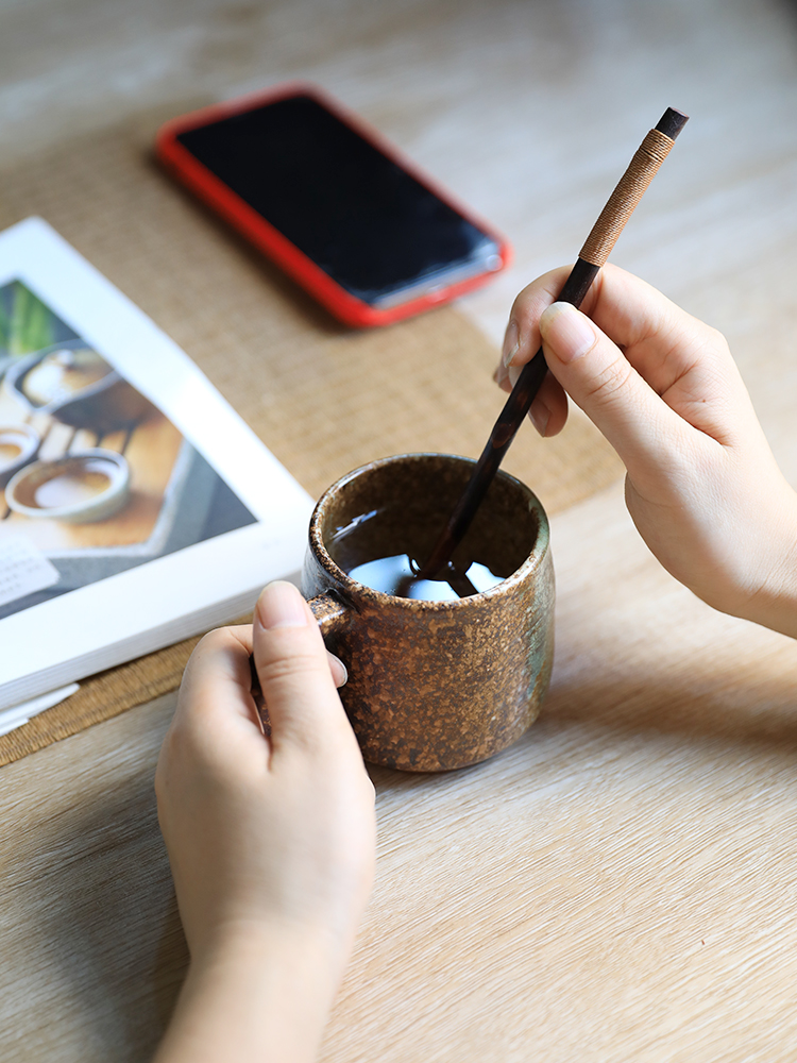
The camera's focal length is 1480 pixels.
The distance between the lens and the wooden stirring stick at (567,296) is 463 millimetres.
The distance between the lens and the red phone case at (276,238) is 677 millimetres.
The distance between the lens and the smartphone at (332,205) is 685 millimetres.
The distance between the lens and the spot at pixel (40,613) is 516 millimetres.
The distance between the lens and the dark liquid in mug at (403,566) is 503 millimetres.
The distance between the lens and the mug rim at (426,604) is 430 millimetres.
